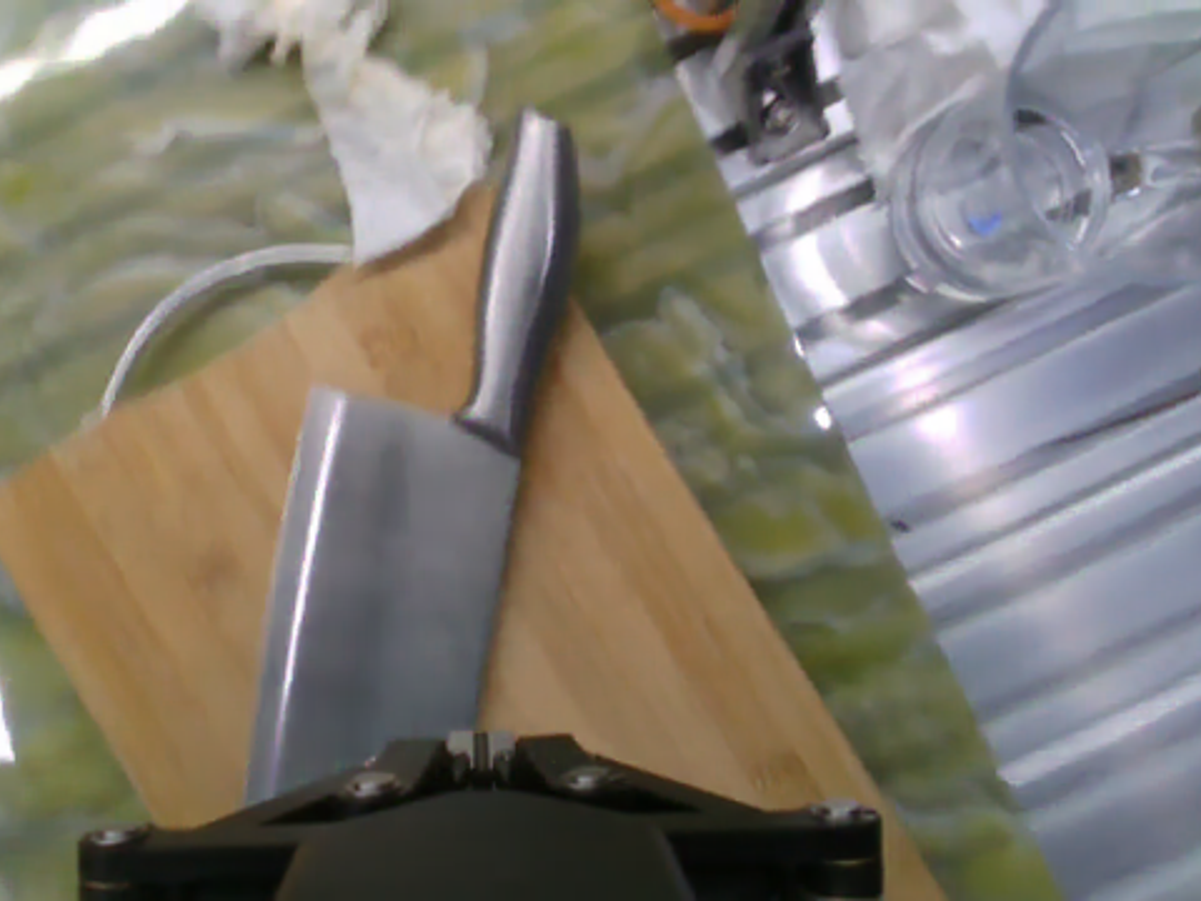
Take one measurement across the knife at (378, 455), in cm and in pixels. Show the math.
Physical span ≈ 8.2 cm
Edges: (301, 439), (519, 485)
Apparent span = √((519 − 301)² + (485 − 439)²) = 223 px
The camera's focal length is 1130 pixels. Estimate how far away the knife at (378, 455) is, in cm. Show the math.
Depth = focal length × physical span ÷ apparent span = 1130 × 8.2 ÷ 223 = 41.6 cm
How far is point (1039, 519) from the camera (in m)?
0.433
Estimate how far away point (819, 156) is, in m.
0.435
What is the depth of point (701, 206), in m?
0.435
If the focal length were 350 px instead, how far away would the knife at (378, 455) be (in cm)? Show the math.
Depth = focal length × physical span ÷ apparent span = 350 × 8.2 ÷ 223 = 12.9 cm
